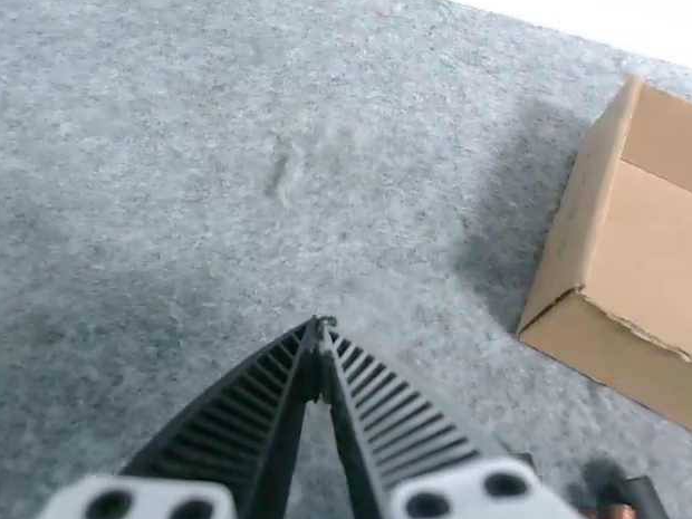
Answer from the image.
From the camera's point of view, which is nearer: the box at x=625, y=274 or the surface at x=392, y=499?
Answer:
surface at x=392, y=499
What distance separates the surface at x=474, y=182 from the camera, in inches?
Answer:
10.4
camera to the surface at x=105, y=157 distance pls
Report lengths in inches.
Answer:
9.3
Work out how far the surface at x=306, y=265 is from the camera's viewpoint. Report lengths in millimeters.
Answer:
222
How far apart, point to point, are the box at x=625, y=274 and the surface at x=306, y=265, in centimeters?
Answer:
15.5
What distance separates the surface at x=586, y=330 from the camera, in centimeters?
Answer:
19.2
